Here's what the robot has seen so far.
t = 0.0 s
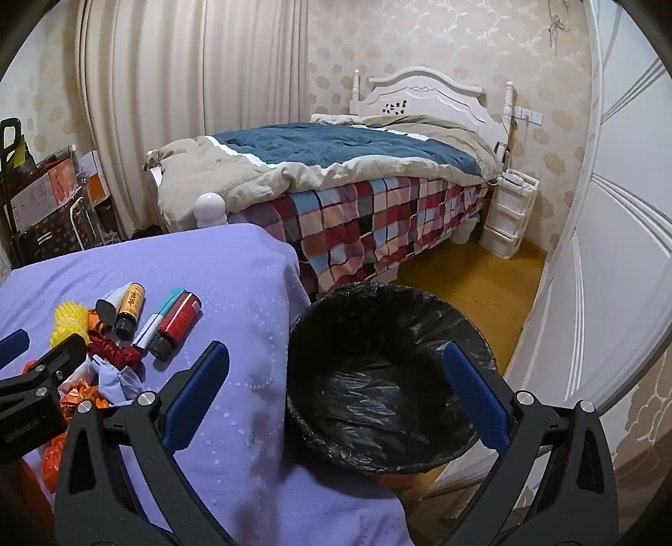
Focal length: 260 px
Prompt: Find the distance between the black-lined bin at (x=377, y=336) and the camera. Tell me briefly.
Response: It's 41.7 centimeters away.

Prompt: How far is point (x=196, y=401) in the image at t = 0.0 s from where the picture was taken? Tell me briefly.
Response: Roughly 7.3 centimeters from the viewpoint.

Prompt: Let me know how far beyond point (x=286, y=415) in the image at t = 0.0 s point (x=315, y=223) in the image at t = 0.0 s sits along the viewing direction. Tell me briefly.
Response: It's 38.5 centimeters deeper.

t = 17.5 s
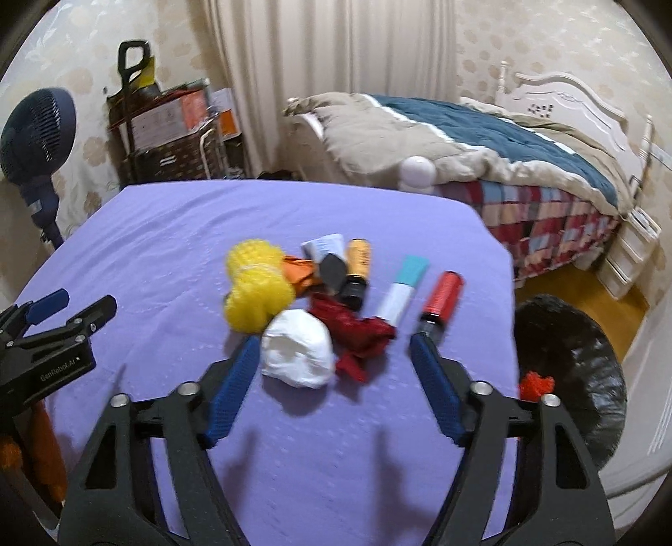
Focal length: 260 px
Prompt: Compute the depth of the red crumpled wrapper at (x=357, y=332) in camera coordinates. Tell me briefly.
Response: 16.4 centimeters.

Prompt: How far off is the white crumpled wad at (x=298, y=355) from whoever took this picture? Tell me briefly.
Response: 14.6 centimeters.

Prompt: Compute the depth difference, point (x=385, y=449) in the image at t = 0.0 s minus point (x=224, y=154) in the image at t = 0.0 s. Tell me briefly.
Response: Looks like -49.4 centimeters.

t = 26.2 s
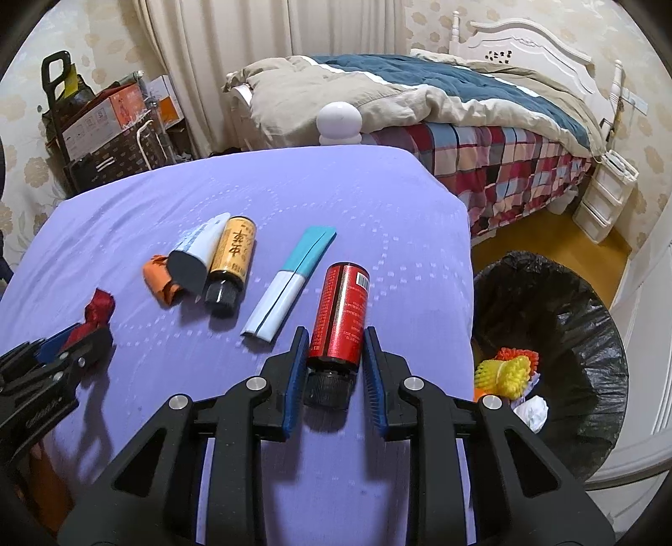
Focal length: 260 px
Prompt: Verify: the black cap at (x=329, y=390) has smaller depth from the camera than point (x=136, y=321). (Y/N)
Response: Y

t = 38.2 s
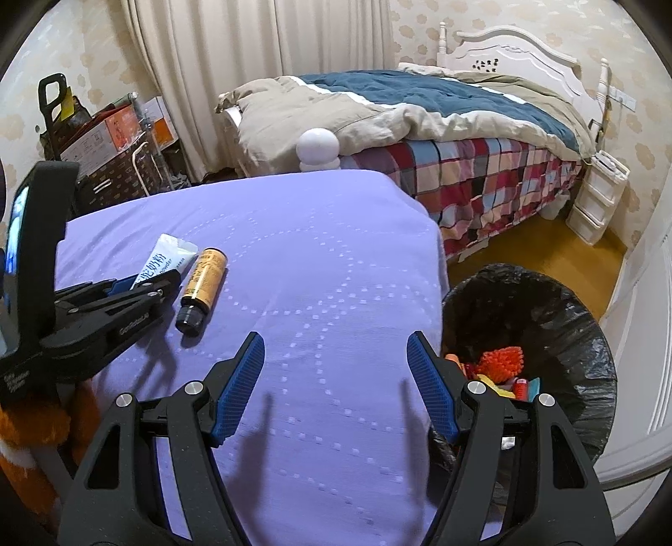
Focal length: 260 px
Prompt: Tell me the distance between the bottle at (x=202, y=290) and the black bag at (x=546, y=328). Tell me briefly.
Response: The distance is about 39.1 centimeters.

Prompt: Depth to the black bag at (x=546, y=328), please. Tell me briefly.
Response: I'd say 25.5 centimeters.

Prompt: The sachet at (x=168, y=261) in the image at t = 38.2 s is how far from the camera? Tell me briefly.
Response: It's roughly 19.2 centimeters from the lens.

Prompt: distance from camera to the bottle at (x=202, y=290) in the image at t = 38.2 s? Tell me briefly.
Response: Estimated at 16.5 centimeters.

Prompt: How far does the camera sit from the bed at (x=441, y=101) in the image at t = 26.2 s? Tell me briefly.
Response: Depth: 35.9 centimeters.

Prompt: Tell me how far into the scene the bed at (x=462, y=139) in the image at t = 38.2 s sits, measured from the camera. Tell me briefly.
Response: Around 47.5 centimeters.

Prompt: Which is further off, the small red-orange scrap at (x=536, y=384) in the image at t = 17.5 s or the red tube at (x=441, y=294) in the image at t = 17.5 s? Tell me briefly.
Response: The small red-orange scrap is more distant.

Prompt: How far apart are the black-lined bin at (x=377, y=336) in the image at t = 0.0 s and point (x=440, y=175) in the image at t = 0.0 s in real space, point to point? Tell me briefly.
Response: 80.4 centimeters

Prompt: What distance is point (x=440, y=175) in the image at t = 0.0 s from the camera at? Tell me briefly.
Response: Somewhere near 93.9 centimeters.

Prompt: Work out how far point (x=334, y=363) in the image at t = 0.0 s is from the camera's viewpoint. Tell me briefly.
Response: Its depth is about 39.9 centimeters.

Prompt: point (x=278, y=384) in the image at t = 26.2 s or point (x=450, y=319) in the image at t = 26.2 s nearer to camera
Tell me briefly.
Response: Looks like point (x=278, y=384) in the image at t = 26.2 s.

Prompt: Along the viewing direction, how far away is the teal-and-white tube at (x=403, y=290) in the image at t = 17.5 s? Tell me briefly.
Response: Somewhere near 20.9 centimeters.

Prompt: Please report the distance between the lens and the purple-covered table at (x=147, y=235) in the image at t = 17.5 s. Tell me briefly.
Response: About 30.9 centimeters.

